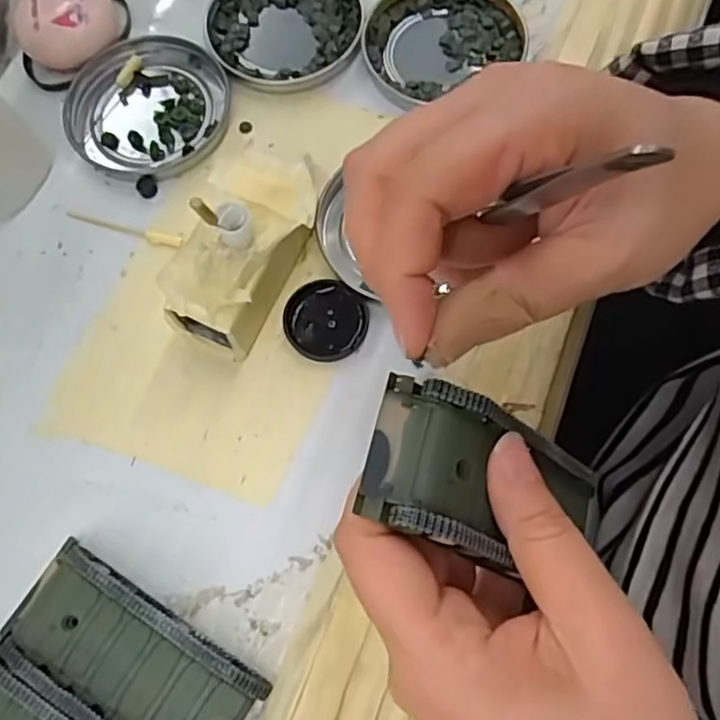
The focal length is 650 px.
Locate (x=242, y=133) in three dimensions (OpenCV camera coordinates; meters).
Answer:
(-0.058, -0.111, 0.320)

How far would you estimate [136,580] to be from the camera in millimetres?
254

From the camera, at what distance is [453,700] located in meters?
0.16

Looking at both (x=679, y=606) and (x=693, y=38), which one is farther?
(x=679, y=606)

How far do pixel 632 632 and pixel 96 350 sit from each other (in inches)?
9.19

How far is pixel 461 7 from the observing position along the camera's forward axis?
1.104 feet

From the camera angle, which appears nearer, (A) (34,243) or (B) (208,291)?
(B) (208,291)

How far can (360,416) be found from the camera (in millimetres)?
269

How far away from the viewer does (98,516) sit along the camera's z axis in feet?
0.86

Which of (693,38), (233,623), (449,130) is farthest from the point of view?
(233,623)

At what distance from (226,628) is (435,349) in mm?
146

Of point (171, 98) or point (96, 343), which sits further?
point (171, 98)

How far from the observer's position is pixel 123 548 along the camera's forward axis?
10.18 inches

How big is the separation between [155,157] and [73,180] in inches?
1.58

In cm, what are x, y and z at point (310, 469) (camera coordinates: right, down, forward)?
(-2.0, 4.4, 26.5)

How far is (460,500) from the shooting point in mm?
188

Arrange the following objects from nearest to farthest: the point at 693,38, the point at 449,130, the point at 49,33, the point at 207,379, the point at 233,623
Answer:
the point at 449,130 → the point at 693,38 → the point at 233,623 → the point at 207,379 → the point at 49,33

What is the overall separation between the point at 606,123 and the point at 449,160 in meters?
0.04

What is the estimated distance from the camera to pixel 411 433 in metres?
0.19

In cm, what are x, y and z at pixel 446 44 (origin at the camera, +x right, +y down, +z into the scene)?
(4.3, -15.8, 33.0)

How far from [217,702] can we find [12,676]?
7.2cm

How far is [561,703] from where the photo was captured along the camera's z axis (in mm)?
161
